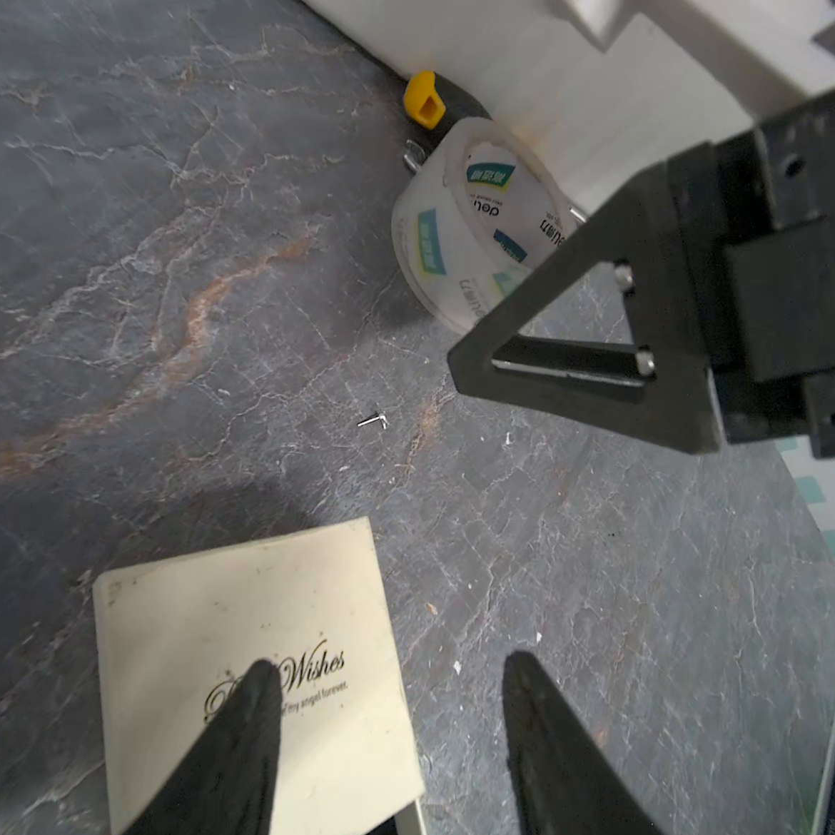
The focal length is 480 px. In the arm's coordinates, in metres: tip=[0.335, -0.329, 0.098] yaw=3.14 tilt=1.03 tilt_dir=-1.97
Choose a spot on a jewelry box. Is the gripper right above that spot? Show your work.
Jewelry box: at (248, 616)
Where the gripper would land: (295, 679)
Gap right in the image ≈ -0.016 m
Gap up in the image ≈ 0.015 m
Image right, in the arm's axes = (cos(yaw), sin(yaw)) = (cos(3.14), sin(3.14)) = (-1.000, 0.002)
Image up, in the arm's axes = (-sin(yaw), cos(yaw)) = (-0.002, -1.000)
Move = gap right × image right + gap up × image up = -0.016 × (-1.000, 0.002) + 0.015 × (-0.002, -1.000) = (0.016, -0.015) m
Target = tip + move = (0.335, -0.329) + (0.016, -0.015) = (0.351, -0.344) m
Length of the move = √(0.016² + (-0.015)²) = 0.022 m
Lined up (within 0.02 m)? 0.022 ≥ 0.02, so no
